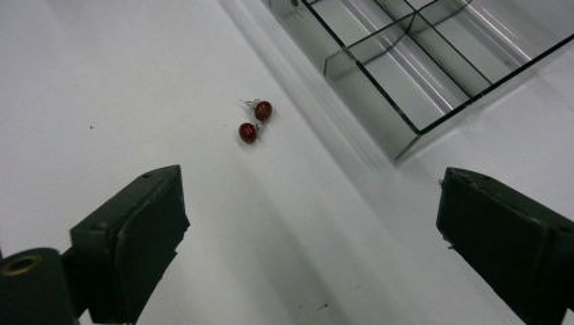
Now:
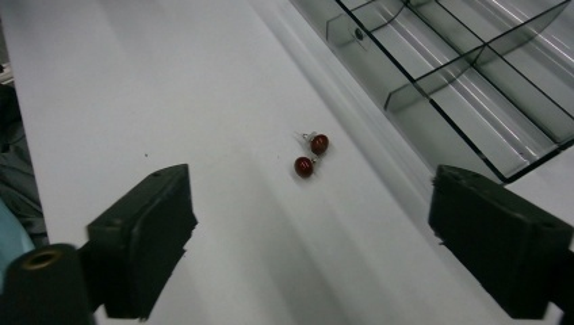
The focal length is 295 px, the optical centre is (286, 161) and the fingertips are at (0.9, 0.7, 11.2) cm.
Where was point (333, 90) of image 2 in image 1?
[278, 58]
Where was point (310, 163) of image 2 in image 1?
[254, 129]
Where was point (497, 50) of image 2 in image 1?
[428, 19]
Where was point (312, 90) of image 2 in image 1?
[257, 59]
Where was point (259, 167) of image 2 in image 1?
[205, 134]
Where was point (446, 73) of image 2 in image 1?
[382, 40]
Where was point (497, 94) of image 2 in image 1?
[429, 60]
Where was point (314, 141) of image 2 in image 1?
[257, 108]
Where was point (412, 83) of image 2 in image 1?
[342, 48]
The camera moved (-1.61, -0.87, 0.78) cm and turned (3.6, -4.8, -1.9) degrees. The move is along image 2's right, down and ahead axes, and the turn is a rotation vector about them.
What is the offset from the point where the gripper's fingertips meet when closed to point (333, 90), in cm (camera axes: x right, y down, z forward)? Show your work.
Match in image 1: (278, 58)
Lens distortion: small
Without the rotation = (278, 58) rotated by (-3.6, 4.8, 1.9) degrees = (306, 78)
Parallax in x = 306 - 333 = -27 px
Pixels from centre = 306 - 286 = 20 px
Depth = (focal length * move right - pixels from centre * move ahead) / parallax = (295 * (-1.61) - 20 * 0.78) / (-27) = (-474.95 - 15.6) / (-27) = -490.55 / (-27) = 18.2 cm
Right of the camera = (x - centre x) * depth / focal length = (333 - 286) * 18.2 / 295 = 2.9 cm
Down from the camera = (y - centre y) * depth / focal length = (90 - 161) * 18.2 / 295 = -4.4 cm
Offset = (right, down, depth) - fingertips = (2.9, -4.4, 18.2) - (0.9, 0.7, 11.2) = (2.0, -5.1, 7.0) cm
If I closed now, would that point be between the fingertips? no
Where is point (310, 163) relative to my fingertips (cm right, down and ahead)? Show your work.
Match in image 1: (254, 129)
Lens distortion: small
Without the rotation = (254, 129) rotated by (-3.6, 4.8, 1.9) degrees = (280, 147)
Parallax in x = 280 - 310 = -30 px
Pixels from centre = 280 - 286 = -6 px
Depth = (focal length * move right - pixels from centre * move ahead) / parallax = (295 * (-1.61) - (-6) * 0.78) / (-30) = (-474.95 - (-4.68)) / (-30) = -470.27 / (-30) = 15.7 cm
Right of the camera = (x - centre x) * depth / focal length = (310 - 286) * 15.7 / 295 = 1.3 cm
Down from the camera = (y - centre y) * depth / focal length = (163 - 161) * 15.7 / 295 = 0.1 cm
Offset = (right, down, depth) - fingertips = (1.3, 0.1, 15.7) - (0.9, 0.7, 11.2) = (0.4, -0.6, 4.5) cm
If I closed now, would that point be between the fingertips? no
